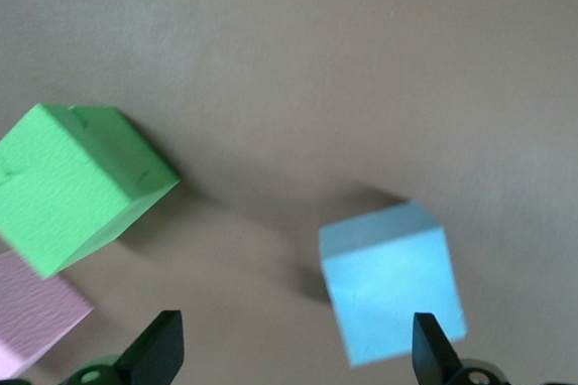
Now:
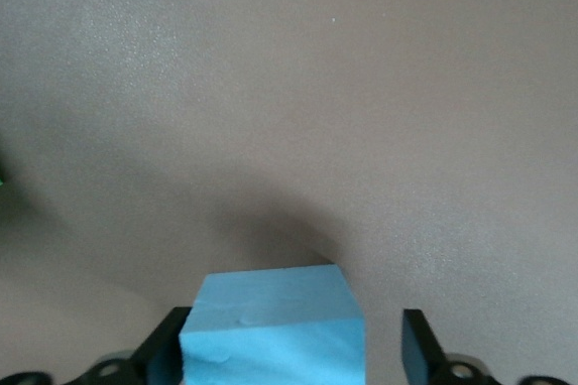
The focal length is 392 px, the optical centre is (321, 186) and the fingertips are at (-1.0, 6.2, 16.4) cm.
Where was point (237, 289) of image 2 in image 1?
[345, 232]
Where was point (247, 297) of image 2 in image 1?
[355, 235]
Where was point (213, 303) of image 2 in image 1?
[333, 242]
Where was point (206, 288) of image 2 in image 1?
[322, 235]
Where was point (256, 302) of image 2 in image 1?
[362, 237]
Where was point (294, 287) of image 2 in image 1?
[385, 223]
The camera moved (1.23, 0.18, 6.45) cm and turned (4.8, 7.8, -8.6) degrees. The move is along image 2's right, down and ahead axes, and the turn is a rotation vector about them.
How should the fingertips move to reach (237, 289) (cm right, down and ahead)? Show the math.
Same point in image 1: (345, 232)
Lens distortion: small
With the camera's turn undone = (345, 232) rotated by (-4.8, -7.8, 8.6) degrees = (282, 265)
Parallax in x = 282 - 237 = 45 px
Pixels from centre = 282 - 321 = -39 px
Depth = (focal length · move right - pixels from centre · move ahead) / parallax = (392 · 1.23 - (-39) · 6.45) / 45 = (482.16 - (-251.55)) / 45 = 733.71 / 45 = 16.3 cm
Right of the camera = (x - centre x) · depth / focal length = (237 - 321) · 16.3 / 392 = -3.5 cm
Down from the camera = (y - centre y) · depth / focal length = (289 - 186) · 16.3 / 392 = 4.3 cm
Offset = (right, down, depth) - fingertips = (-3.5, 4.3, 16.3) - (-1.0, 6.2, 16.4) = (-2.5, -1.9, -0.1) cm
Is that point where the fingertips would close? no
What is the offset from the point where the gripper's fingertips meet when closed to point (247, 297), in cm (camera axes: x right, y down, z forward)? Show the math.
Same point in image 1: (355, 235)
Lens distortion: small
With the camera's turn undone = (355, 235) rotated by (-4.8, -7.8, 8.6) degrees = (292, 269)
Parallax in x = 292 - 247 = 45 px
Pixels from centre = 292 - 321 = -29 px
Depth = (focal length · move right - pixels from centre · move ahead) / parallax = (392 · 1.23 - (-29) · 6.45) / 45 = (482.16 - (-187.05)) / 45 = 669.21 / 45 = 14.9 cm
Right of the camera = (x - centre x) · depth / focal length = (247 - 321) · 14.9 / 392 = -2.8 cm
Down from the camera = (y - centre y) · depth / focal length = (297 - 186) · 14.9 / 392 = 4.2 cm
Offset = (right, down, depth) - fingertips = (-2.8, 4.2, 14.9) - (-1.0, 6.2, 16.4) = (-1.8, -2.0, -1.5) cm
Is that point where the fingertips would close? no
